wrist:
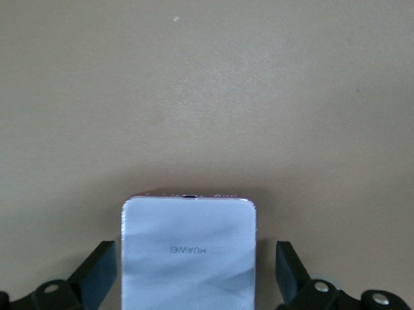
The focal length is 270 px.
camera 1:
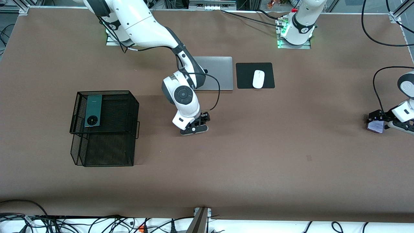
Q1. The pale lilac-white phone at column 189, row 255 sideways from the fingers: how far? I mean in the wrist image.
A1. 0.2 cm to the left

